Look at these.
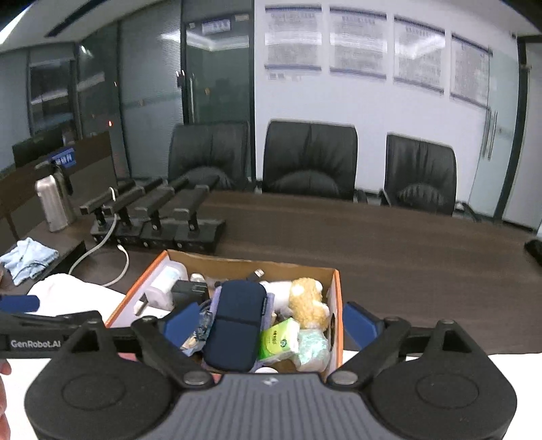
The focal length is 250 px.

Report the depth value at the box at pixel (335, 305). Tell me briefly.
Somewhere near 35.4 cm.
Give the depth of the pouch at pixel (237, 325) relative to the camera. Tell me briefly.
That's 32.7 cm.
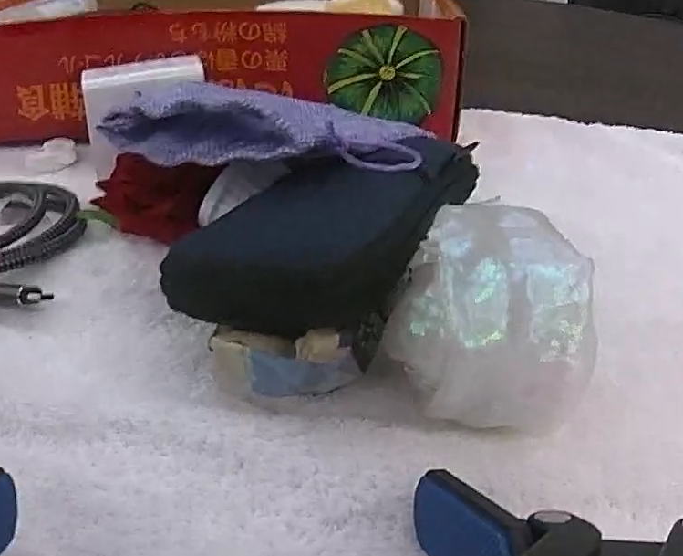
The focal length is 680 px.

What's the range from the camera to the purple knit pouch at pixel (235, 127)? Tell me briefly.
Looks like 20.7 cm.
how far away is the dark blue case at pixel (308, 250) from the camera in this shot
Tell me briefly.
17.1 cm.
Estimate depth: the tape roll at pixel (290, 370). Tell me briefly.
17.8 cm from the camera.
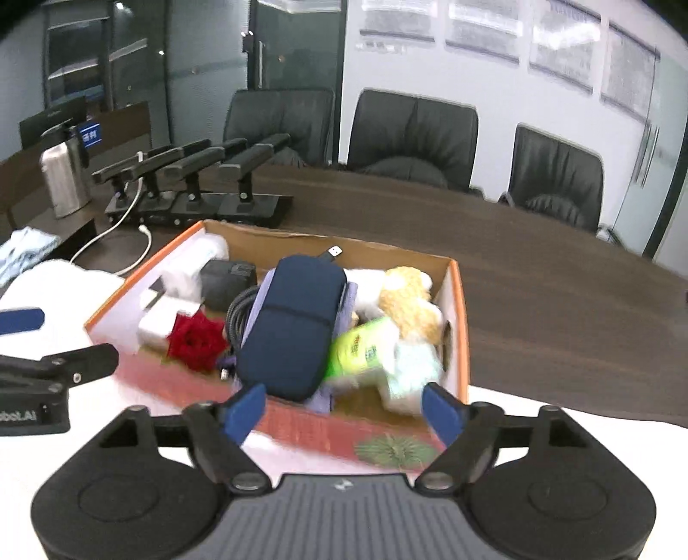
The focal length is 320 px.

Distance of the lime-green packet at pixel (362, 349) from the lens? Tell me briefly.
Roughly 24.9 cm from the viewpoint.
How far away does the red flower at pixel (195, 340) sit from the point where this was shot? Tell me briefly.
About 26.1 cm from the camera.
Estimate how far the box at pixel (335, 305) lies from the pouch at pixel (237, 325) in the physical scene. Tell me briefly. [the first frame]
Roughly 14.4 cm.
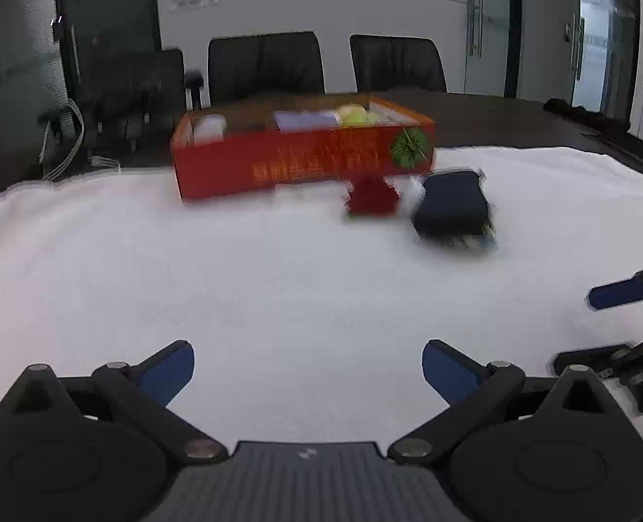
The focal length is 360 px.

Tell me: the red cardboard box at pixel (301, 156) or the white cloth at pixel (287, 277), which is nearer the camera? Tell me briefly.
I'd say the white cloth.
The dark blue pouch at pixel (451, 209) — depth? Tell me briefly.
29.5 cm or so.
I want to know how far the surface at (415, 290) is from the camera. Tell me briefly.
27.2 cm, roughly.
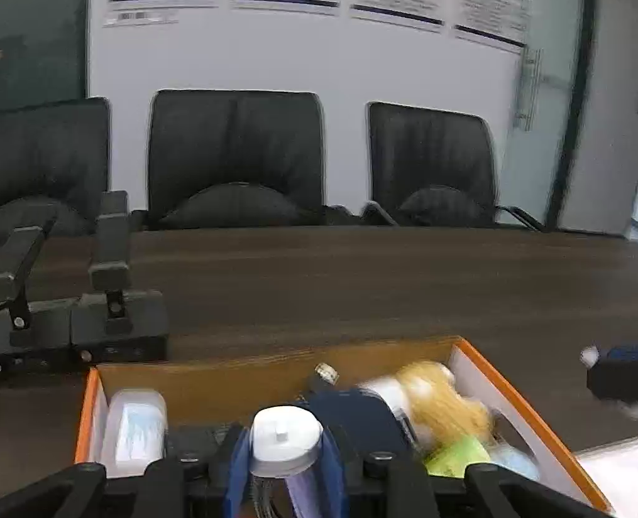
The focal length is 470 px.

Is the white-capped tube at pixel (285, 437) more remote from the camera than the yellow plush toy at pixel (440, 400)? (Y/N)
N
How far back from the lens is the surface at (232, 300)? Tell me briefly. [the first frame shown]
35.1 cm, roughly.
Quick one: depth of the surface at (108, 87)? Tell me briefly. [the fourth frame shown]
Somewhere near 119.7 cm.
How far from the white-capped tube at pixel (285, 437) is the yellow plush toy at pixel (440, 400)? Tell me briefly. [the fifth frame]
It's about 25.6 cm.
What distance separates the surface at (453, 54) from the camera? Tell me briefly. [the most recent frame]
It's about 266.4 cm away.
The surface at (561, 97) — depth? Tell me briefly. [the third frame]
The depth is 163.2 cm.
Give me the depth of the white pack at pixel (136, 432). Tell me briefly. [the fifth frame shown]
27.4 cm.
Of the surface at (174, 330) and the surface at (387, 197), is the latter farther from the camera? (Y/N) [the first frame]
Y
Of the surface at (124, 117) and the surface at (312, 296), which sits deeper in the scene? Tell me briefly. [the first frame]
I think the surface at (124, 117).
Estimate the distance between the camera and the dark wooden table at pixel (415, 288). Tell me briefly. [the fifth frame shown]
Its depth is about 65.7 cm.
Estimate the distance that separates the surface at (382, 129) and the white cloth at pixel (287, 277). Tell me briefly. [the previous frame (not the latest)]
The distance is about 22.7 cm.
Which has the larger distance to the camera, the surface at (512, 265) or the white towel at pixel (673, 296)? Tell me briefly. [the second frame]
The white towel at pixel (673, 296) is further.
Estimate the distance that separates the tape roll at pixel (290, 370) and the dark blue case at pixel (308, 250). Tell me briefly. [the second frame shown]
Roughly 3.2 cm.
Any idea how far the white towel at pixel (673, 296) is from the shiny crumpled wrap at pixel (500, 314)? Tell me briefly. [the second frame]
I'd say 12.6 cm.
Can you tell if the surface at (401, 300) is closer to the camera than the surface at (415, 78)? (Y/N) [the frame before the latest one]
Y
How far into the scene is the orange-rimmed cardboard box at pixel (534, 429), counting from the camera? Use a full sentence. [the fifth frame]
The orange-rimmed cardboard box at pixel (534, 429) sits about 31.2 cm away.
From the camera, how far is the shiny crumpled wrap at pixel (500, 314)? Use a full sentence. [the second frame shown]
The camera is 15.6 cm from the shiny crumpled wrap at pixel (500, 314).
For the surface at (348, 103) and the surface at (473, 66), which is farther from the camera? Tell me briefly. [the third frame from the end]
It's the surface at (348, 103).
